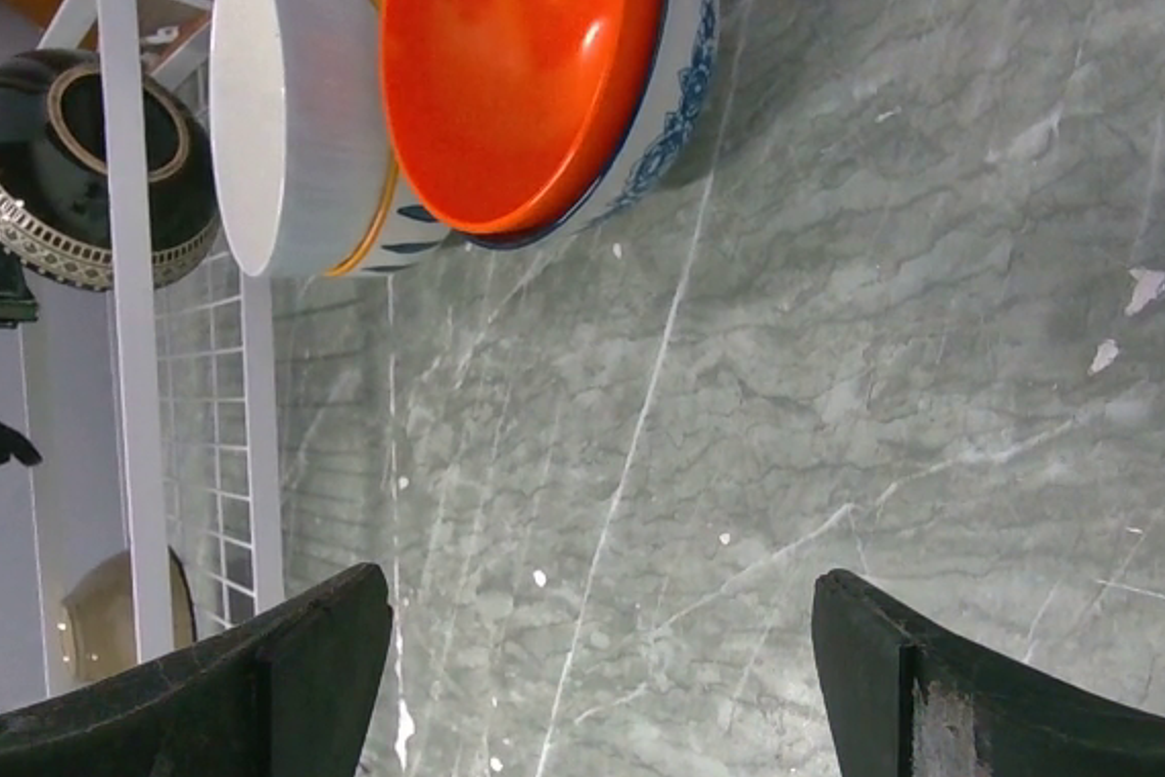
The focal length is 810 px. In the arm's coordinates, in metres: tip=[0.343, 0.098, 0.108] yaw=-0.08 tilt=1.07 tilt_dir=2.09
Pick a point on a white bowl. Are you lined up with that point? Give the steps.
White bowl: pixel (309, 187)
Spot straight below the gripper: (882, 527)
Gap right in the image: about -0.167 m
Gap up in the image: about 0.108 m
Image right, in the arm's axes = (cos(yaw), sin(yaw)) = (cos(-0.08), sin(-0.08)) = (0.997, -0.080)
Image up, in the arm's axes = (-sin(yaw), cos(yaw)) = (0.080, 0.997)
Move = gap right * image right + gap up * image up = -0.167 * (0.997, -0.080) + 0.108 * (0.080, 0.997) = (-0.158, 0.121) m
New position = tip + move = (0.343, 0.098) + (-0.158, 0.121) = (0.185, 0.219) m
Length of the move = sqrt((-0.158)^2 + 0.121^2) = 0.199 m
Lined up (within 0.02 m)? 0.199 >= 0.02, so no
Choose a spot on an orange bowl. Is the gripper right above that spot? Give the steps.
Orange bowl: pixel (514, 95)
Spot straight below the gripper: (882, 527)
Gap right in the image: about -0.105 m
Gap up in the image: about 0.131 m
Image right, in the arm's axes = (cos(yaw), sin(yaw)) = (cos(-0.08), sin(-0.08)) = (0.997, -0.080)
Image up, in the arm's axes = (-sin(yaw), cos(yaw)) = (0.080, 0.997)
Move = gap right * image right + gap up * image up = -0.105 * (0.997, -0.080) + 0.131 * (0.080, 0.997) = (-0.094, 0.139) m
New position = tip + move = (0.343, 0.098) + (-0.094, 0.139) = (0.249, 0.237) m
Length of the move = sqrt((-0.094)^2 + 0.139^2) = 0.168 m
Lined up (within 0.02 m)? 0.168 >= 0.02, so no
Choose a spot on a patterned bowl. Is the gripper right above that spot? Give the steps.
Patterned bowl: pixel (671, 101)
Spot straight below the gripper: (882, 527)
Gap right in the image: about -0.036 m
Gap up in the image: about 0.110 m
Image right, in the arm's axes = (cos(yaw), sin(yaw)) = (cos(-0.08), sin(-0.08)) = (0.997, -0.080)
Image up, in the arm's axes = (-sin(yaw), cos(yaw)) = (0.080, 0.997)
Move = gap right * image right + gap up * image up = -0.036 * (0.997, -0.080) + 0.110 * (0.080, 0.997) = (-0.027, 0.113) m
New position = tip + move = (0.343, 0.098) + (-0.027, 0.113) = (0.316, 0.211) m
Length of the move = sqrt((-0.027)^2 + 0.113^2) = 0.116 m
Lined up (within 0.02 m)? 0.116 >= 0.02, so no
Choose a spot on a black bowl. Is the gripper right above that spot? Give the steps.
Black bowl: pixel (31, 119)
Spot straight below the gripper: (882, 527)
Gap right in the image: about -0.338 m
Gap up in the image: about 0.163 m
Image right, in the arm's axes = (cos(yaw), sin(yaw)) = (cos(-0.08), sin(-0.08)) = (0.997, -0.080)
Image up, in the arm's axes = (-sin(yaw), cos(yaw)) = (0.080, 0.997)
Move = gap right * image right + gap up * image up = -0.338 * (0.997, -0.080) + 0.163 * (0.080, 0.997) = (-0.324, 0.190) m
New position = tip + move = (0.343, 0.098) + (-0.324, 0.190) = (0.019, 0.288) m
Length of the move = sqrt((-0.324)^2 + 0.190^2) = 0.376 m
Lined up (within 0.02 m)? 0.376 >= 0.02, so no
